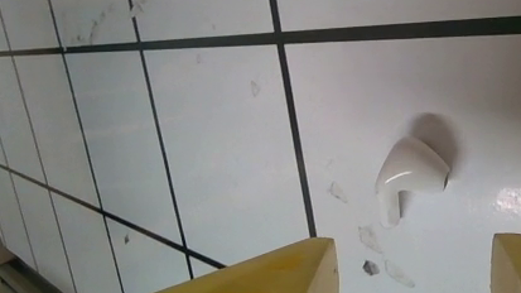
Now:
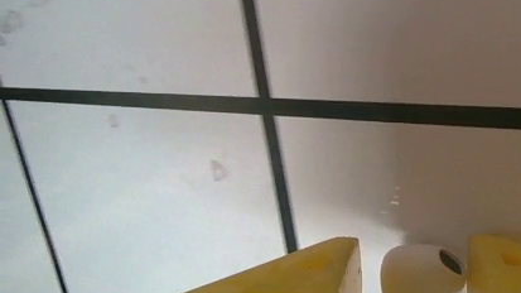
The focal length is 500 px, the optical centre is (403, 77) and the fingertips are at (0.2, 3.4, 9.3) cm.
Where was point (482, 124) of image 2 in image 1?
[399, 37]
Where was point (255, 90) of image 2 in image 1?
[272, 27]
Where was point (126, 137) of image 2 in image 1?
[205, 69]
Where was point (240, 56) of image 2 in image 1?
[264, 4]
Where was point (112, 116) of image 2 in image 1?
[198, 55]
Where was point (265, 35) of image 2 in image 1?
out of view
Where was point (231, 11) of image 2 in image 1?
out of view
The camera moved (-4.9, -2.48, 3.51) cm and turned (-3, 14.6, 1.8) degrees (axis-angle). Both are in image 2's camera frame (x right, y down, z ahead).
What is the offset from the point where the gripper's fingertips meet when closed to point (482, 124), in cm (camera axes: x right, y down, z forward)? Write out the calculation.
Same point in image 1: (399, 37)
Lens distortion: small
With the camera's turn undone = (399, 37) rotated by (3, -14.6, -1.8) degrees = (266, 11)
Shift in x = 266 - 482 = -216 px
Pixels from centre = 266 - 403 = -137 px
Depth = (focal length * move right - pixels from centre * move ahead) / shift = (500 * (-4.9) - (-137) * 3.51) / (-216) = (-2450 - (-480.87)) / (-216) = -1969.13 / (-216) = 9.1 cm
Right of the camera = (x - centre x) * depth / focal length = (482 - 403) * 9.1 / 500 = 1.4 cm
Down from the camera = (y - centre y) * depth / focal length = (124 - 77) * 9.1 / 500 = 0.9 cm
Offset = (right, down, depth) - fingertips = (1.4, 0.9, 9.1) - (0.2, 3.4, 9.3) = (1.2, -2.5, -0.2) cm
If I closed now, would that point be between the fingertips? no
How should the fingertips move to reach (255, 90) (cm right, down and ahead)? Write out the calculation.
Same point in image 1: (272, 27)
Lens distortion: small
With the camera's turn undone = (272, 27) rotated by (3, -14.6, -1.8) degrees = (119, 0)
Shift in x = 119 - 255 = -136 px
Pixels from centre = 119 - 403 = -284 px
Depth = (focal length * move right - pixels from centre * move ahead) / shift = (500 * (-4.9) - (-284) * 3.51) / (-136) = (-2450 - (-996.84)) / (-136) = -1453.16 / (-136) = 10.7 cm
Right of the camera = (x - centre x) * depth / focal length = (255 - 403) * 10.7 / 500 = -3.2 cm
Down from the camera = (y - centre y) * depth / focal length = (90 - 77) * 10.7 / 500 = 0.3 cm
Offset = (right, down, depth) - fingertips = (-3.2, 0.3, 10.7) - (0.2, 3.4, 9.3) = (-3.4, -3.1, 1.4) cm
If I closed now, would that point be between the fingertips? no
